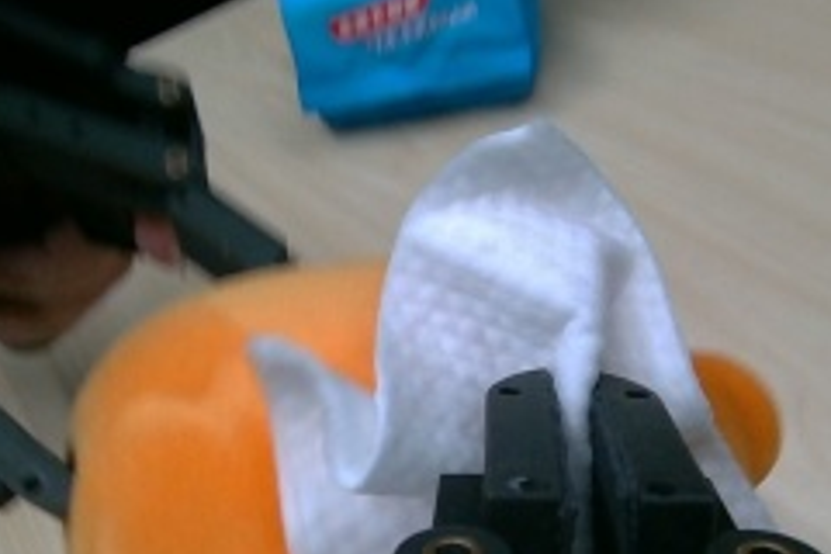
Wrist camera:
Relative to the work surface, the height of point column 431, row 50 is 0.034 m.
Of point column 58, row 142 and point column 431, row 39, point column 431, row 39 is lower.
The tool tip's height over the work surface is 0.097 m.
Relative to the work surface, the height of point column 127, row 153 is 0.108 m.
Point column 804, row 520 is 0.000 m above the work surface.
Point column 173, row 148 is 0.105 m above the work surface.
